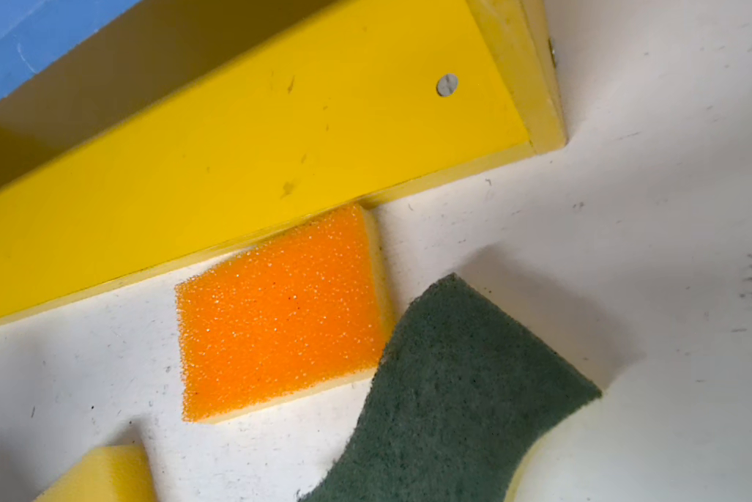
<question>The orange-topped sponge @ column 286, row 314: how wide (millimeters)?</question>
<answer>The orange-topped sponge @ column 286, row 314 is approximately 71 mm in width.</answer>
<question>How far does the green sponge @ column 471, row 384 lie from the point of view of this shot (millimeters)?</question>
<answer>Seen from the camera, the green sponge @ column 471, row 384 lies at a depth of 175 mm.</answer>
